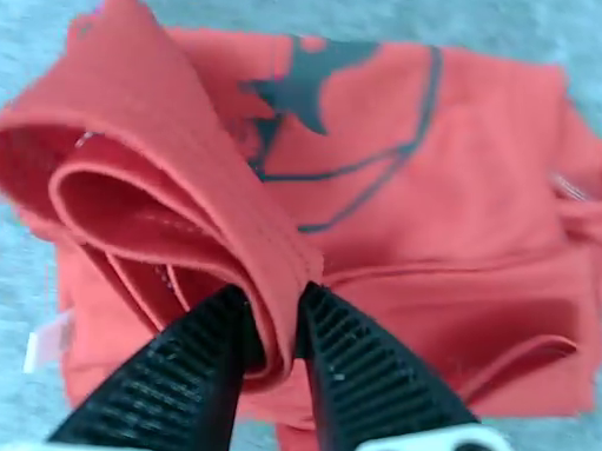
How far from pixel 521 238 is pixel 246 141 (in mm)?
100

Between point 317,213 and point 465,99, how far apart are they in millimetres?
64

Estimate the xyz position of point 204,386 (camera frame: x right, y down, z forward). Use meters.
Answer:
(-0.017, 0.028, 0.094)

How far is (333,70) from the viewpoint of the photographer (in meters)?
0.17

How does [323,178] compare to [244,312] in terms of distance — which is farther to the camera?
[323,178]

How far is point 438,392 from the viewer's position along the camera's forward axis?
0.09 meters

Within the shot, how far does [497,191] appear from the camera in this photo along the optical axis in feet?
0.61

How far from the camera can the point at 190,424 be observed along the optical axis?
0.280 feet

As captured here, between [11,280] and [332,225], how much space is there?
122 millimetres

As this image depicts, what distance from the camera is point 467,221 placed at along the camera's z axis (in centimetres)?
18.6

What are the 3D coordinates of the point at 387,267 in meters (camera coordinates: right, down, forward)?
(0.030, 0.015, 0.186)

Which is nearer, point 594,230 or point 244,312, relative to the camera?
point 244,312

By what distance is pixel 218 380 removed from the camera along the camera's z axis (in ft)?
0.31

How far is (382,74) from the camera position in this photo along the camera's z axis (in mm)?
176

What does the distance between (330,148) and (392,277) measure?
0.161 feet

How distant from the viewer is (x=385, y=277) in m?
0.19

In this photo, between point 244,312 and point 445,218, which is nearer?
point 244,312
